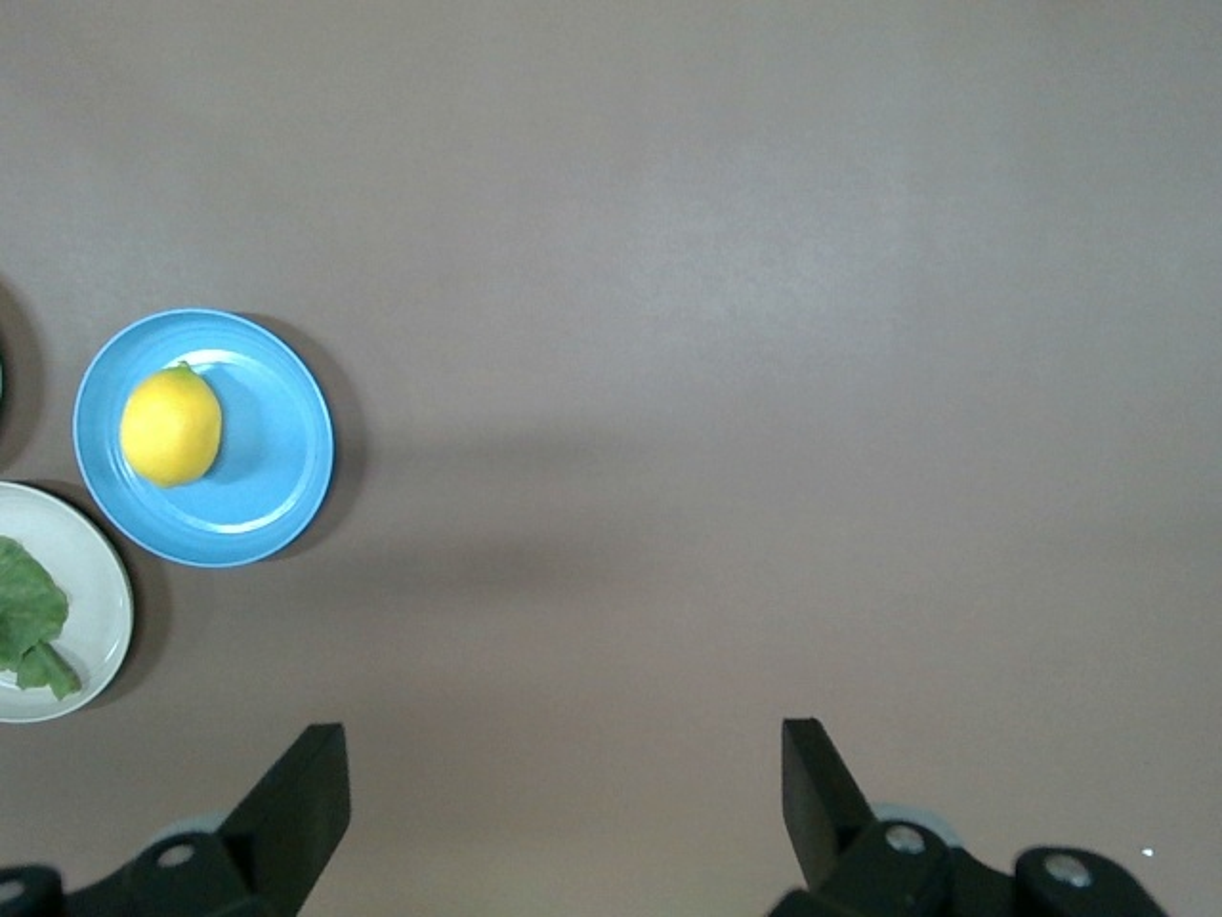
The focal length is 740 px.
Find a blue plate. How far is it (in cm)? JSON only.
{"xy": [260, 495], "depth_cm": 57.7}
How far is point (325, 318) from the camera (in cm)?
56.6
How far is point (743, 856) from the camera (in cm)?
62.8
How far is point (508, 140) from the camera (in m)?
0.543
